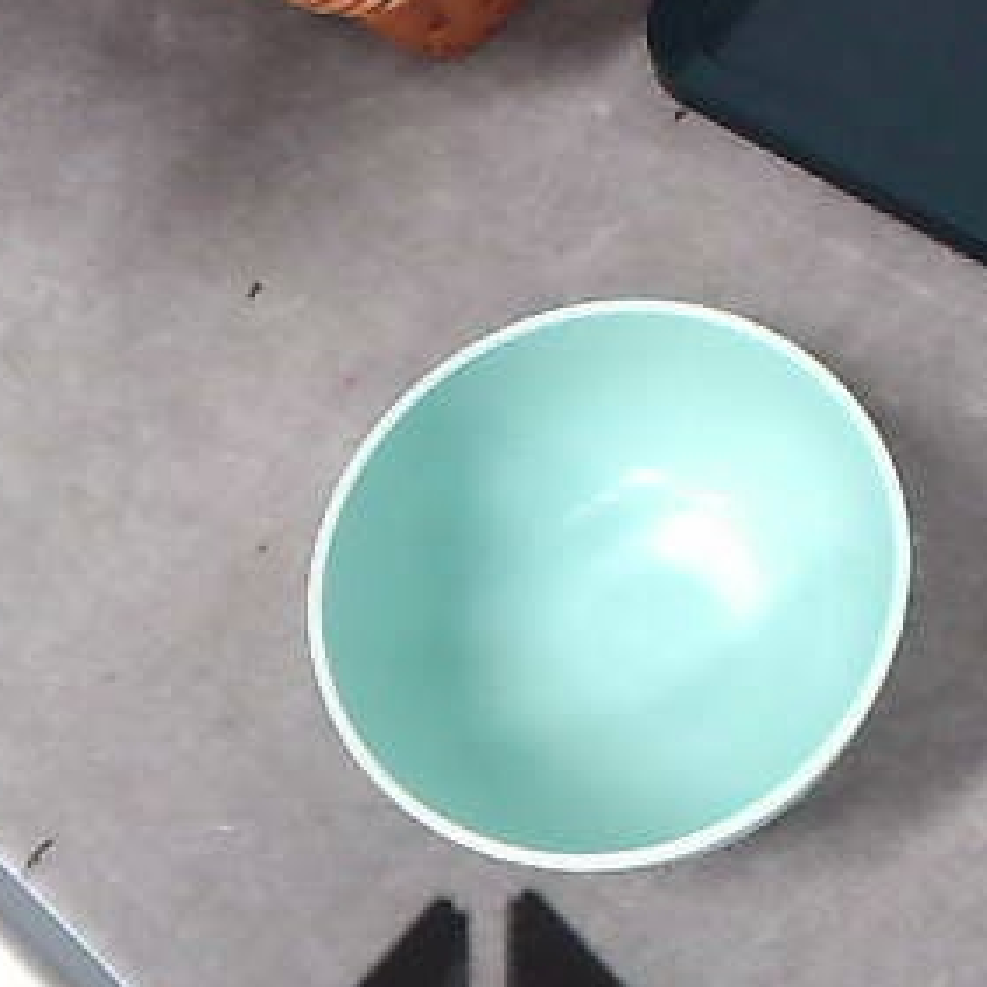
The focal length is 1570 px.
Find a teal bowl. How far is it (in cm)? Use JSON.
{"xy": [610, 558], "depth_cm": 36.5}
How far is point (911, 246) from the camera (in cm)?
37.9
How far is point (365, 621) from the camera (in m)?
0.34
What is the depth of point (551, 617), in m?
0.36
